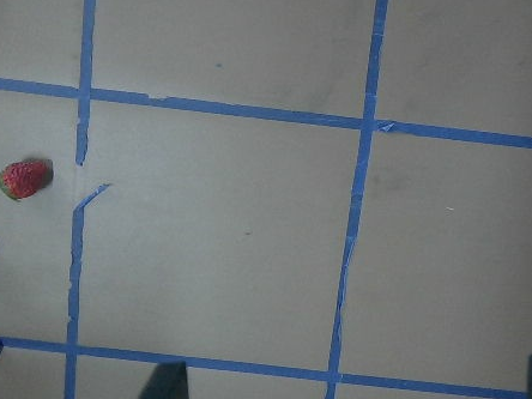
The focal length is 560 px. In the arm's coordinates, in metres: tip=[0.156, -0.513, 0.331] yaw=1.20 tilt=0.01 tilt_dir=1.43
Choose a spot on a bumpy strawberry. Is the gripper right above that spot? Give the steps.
Bumpy strawberry: at (24, 177)
Going straight down, the gripper lands at: (327, 197)
Gap right in the image ≈ -0.254 m
Gap up in the image ≈ 0.026 m
Image right, in the arm's axes = (cos(yaw), sin(yaw)) = (cos(1.20), sin(1.20)) = (0.362, 0.932)
Image up, in the arm's axes = (-sin(yaw), cos(yaw)) = (-0.932, 0.362)
Move = gap right * image right + gap up * image up = -0.254 * (0.362, 0.932) + 0.026 * (-0.932, 0.362) = (-0.116, -0.227) m
Target = tip + move = (0.156, -0.513) + (-0.116, -0.227) = (0.040, -0.740) m
Length of the move = sqrt((-0.116)^2 + (-0.227)^2) = 0.255 m
Lined up (within 0.02 m)? 0.255 >= 0.02, so no
